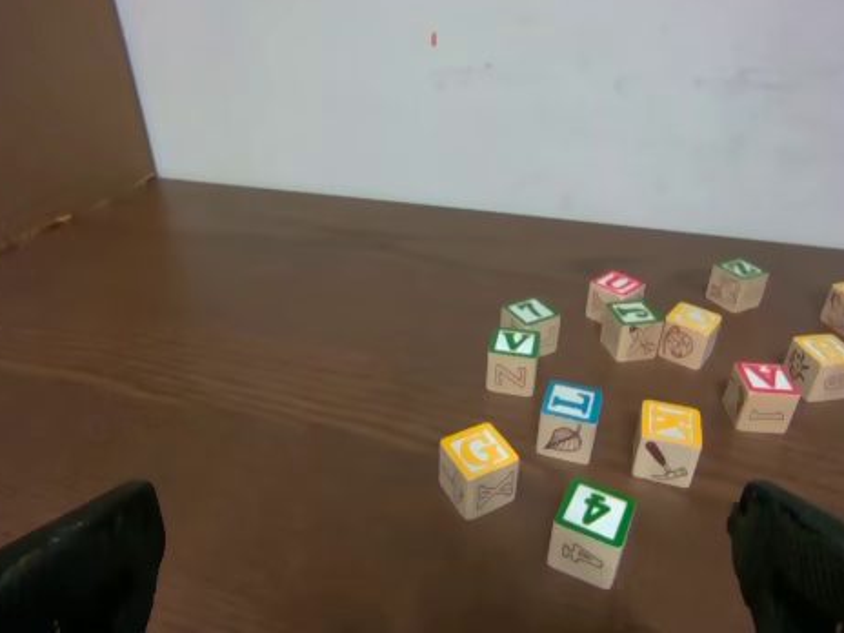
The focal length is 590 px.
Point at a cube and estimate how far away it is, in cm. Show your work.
Pixel: (593, 517)
Edges: (575, 577), (605, 487)
Span in pixels = sqrt((605 - 575)^2 + (577 - 487)^2) = 95 px
True span: about 4.2 cm
Distance = focal length * true span / span in pixels = 590 * 4.2 / 95 = 26.1 cm
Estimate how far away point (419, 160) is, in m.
0.628
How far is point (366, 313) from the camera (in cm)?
45.7
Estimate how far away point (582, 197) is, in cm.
60.2
